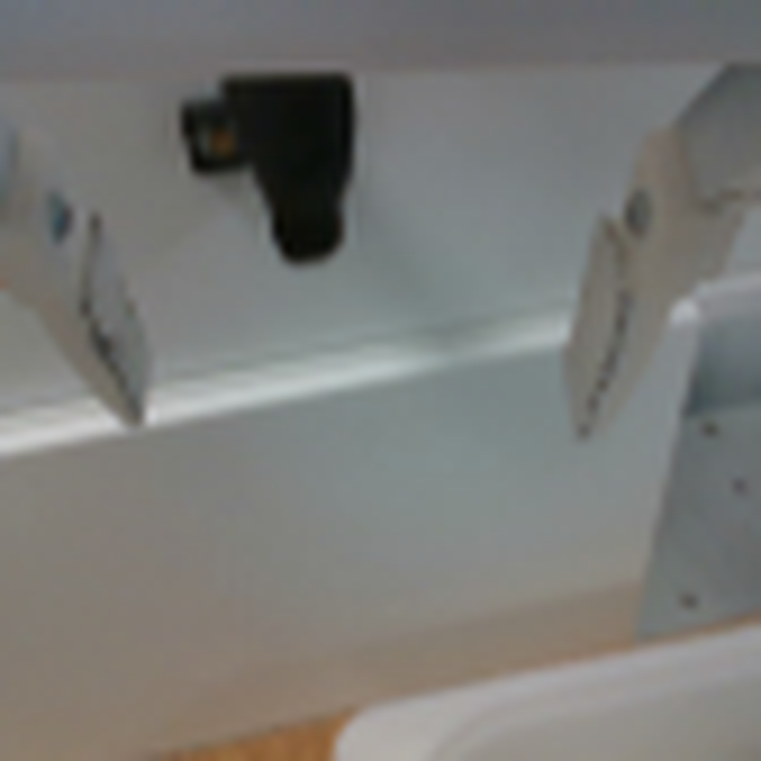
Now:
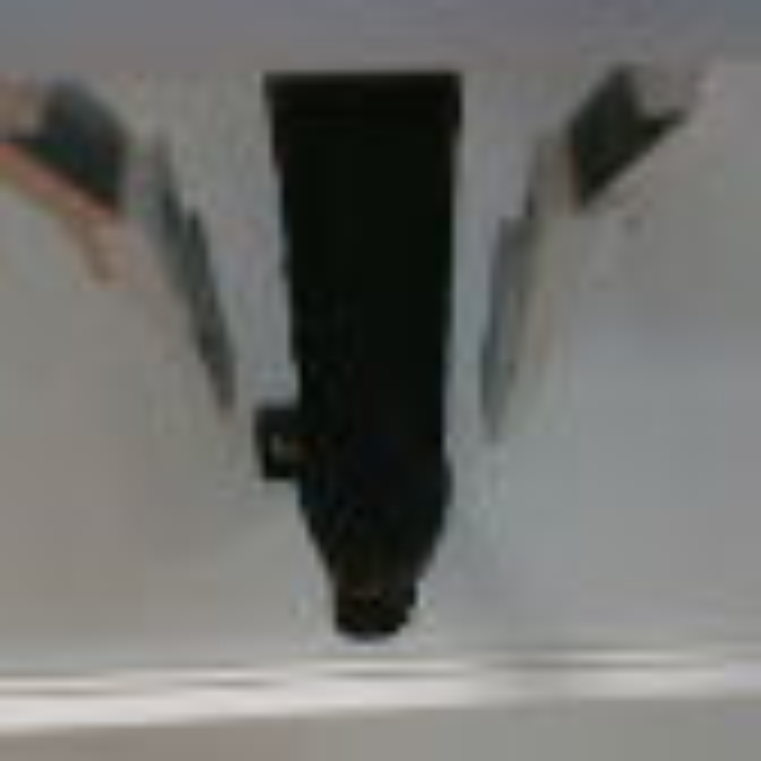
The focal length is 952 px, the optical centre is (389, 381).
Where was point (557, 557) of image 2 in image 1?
[465, 234]
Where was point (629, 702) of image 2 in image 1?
[540, 359]
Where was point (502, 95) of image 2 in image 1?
out of view
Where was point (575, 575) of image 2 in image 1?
[482, 250]
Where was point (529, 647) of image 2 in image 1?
[453, 326]
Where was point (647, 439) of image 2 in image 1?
[526, 107]
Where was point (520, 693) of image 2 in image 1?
[450, 364]
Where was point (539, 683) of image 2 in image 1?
[464, 354]
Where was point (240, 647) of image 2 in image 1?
[207, 358]
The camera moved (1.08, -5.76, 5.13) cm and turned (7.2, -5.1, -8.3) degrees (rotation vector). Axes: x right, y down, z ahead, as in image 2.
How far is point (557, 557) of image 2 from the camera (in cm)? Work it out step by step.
Same point in image 1: (465, 234)
Lens distortion: small
Corrected for the turn = (465, 234) rotated by (-7.2, 5.1, 8.3) degrees = (562, 372)
Parallax in y = 372 - 557 = -185 px
Pixels from centre = 372 - 381 = -9 px
Depth = (focal length * move down - pixels from centre * move ahead) / parallax = (952 * (-5.76) - (-9) * 5.13) / (-185) = (-5483.52 - (-46.17)) / (-185) = -5437.35 / (-185) = 29.4 cm
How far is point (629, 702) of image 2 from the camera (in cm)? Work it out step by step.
Same point in image 1: (540, 359)
Lens distortion: small
Corrected for the turn = (540, 359) rotated by (-7.2, 5.1, 8.3) degrees = (622, 508)
Parallax in y = 508 - 702 = -194 px
Pixels from centre = 508 - 381 = 127 px
Depth = (focal length * move down - pixels from centre * move ahead) / parallax = (952 * (-5.76) - 127 * 5.13) / (-194) = (-5483.52 - 651.51) / (-194) = -6135.03 / (-194) = 31.6 cm
